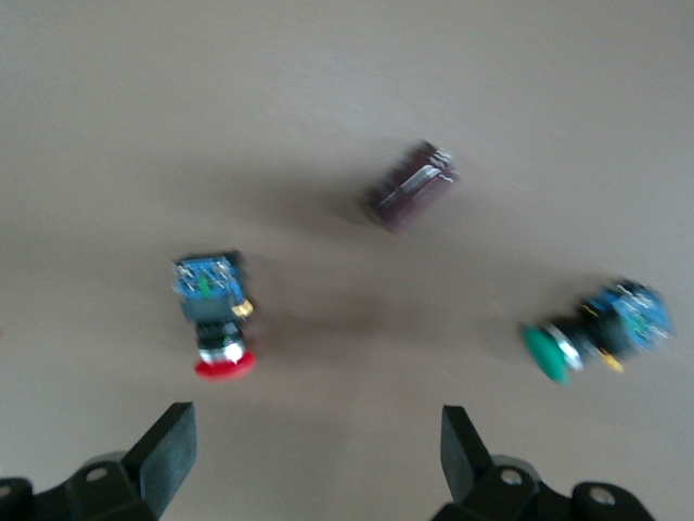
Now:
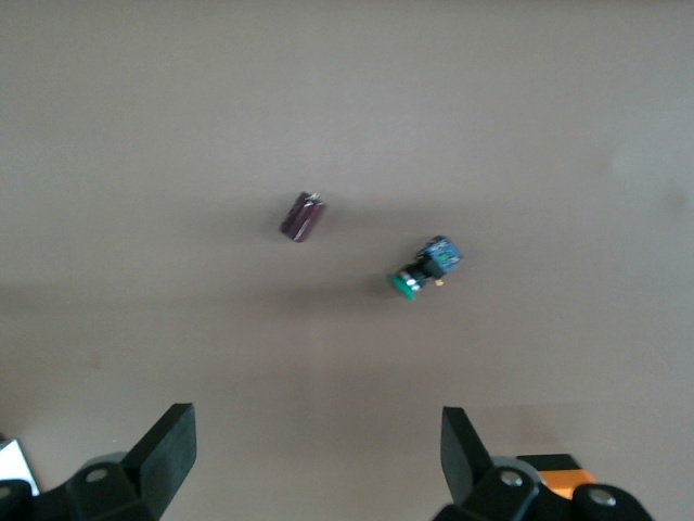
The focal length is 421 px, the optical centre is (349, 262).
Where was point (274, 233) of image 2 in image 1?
[347, 206]
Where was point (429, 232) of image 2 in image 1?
[611, 271]
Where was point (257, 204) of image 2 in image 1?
[332, 144]
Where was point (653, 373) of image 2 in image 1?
out of view
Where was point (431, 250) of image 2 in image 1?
[621, 306]
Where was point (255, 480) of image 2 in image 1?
out of view
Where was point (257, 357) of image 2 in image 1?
[262, 400]
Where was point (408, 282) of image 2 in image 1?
[562, 350]
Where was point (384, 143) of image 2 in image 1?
[593, 91]
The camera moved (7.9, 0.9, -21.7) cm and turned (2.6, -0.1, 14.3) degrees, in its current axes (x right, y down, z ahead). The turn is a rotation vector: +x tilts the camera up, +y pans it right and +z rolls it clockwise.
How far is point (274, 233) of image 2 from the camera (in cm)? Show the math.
Match in image 1: (347, 206)
Lens distortion: small
Corrected for the turn = (347, 206) rotated by (-2.6, 0.1, -14.3) degrees = (336, 227)
Disparity in x = 336 - 274 = 62 px
Pixels from centre = 336 - 349 = -13 px
Depth = (focal length * move right - pixels from centre * move ahead) / disparity = (421 * 7.9 - (-13) * (-21.7)) / 62 = (3325.9 - 282.1) / 62 = 3043.8 / 62 = 49.1 cm
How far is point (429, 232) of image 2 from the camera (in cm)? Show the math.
Match in image 1: (611, 271)
Lens distortion: small
Corrected for the turn = (611, 271) rotated by (-2.6, 0.1, -14.3) degrees = (608, 225)
Disparity in x = 608 - 429 = 179 px
Pixels from centre = 608 - 349 = 259 px
Depth = (focal length * move right - pixels from centre * move ahead) / disparity = (421 * 7.9 - 259 * (-21.7)) / 179 = (3325.9 - (-5620.3)) / 179 = 8946.2 / 179 = 50.0 cm
